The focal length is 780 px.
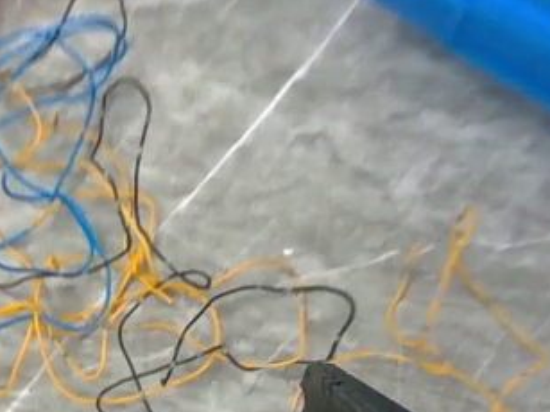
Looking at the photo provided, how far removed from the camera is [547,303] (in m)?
0.35

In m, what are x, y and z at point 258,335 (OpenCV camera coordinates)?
(-0.008, 0.057, 0.342)

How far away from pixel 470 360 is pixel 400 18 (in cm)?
15.5

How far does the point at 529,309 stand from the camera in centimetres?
35.4

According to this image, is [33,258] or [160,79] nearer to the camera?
[33,258]

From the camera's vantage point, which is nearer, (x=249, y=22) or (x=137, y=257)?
(x=137, y=257)

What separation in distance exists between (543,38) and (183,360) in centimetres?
18.8

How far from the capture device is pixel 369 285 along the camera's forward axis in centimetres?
35.1

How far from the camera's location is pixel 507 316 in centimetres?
35.2

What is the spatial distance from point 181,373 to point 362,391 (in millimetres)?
222

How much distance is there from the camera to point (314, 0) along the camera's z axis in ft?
1.24

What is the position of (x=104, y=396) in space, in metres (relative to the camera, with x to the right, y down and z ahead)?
(-0.074, 0.084, 0.330)

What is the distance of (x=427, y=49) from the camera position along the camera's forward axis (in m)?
0.38

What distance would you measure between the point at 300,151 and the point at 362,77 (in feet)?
0.14

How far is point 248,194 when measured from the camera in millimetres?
355

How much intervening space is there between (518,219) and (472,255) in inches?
0.99

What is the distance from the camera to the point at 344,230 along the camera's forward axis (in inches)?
13.98

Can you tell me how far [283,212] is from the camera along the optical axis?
1.164 ft

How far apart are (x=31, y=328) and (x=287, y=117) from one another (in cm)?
15.0

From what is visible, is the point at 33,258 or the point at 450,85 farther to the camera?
the point at 450,85

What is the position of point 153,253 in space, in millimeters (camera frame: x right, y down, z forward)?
(-55, 21, 346)
